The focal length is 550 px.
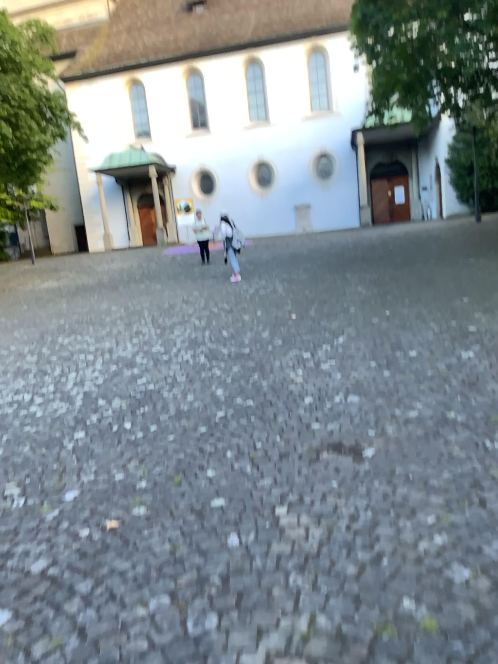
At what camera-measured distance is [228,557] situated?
93.7 inches

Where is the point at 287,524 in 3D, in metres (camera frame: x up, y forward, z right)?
(-0.95, 2.62, 0.19)

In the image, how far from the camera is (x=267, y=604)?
2.04 meters

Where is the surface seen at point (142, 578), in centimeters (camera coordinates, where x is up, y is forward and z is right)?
(-106, 229, -44)

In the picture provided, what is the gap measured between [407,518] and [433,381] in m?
2.16

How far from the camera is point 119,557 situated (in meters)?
2.46

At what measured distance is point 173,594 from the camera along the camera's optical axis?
85.0 inches

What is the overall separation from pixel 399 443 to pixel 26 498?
230 centimetres

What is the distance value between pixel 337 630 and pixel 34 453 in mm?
2897

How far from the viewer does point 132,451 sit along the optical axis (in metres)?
3.83

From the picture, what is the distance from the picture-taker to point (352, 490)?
114 inches

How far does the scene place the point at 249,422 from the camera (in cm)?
414

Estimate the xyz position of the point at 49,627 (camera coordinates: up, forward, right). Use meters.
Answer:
(-1.13, 2.04, -0.74)

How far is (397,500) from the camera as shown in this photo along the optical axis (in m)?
2.73

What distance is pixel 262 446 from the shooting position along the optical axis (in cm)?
366

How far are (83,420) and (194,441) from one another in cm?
130
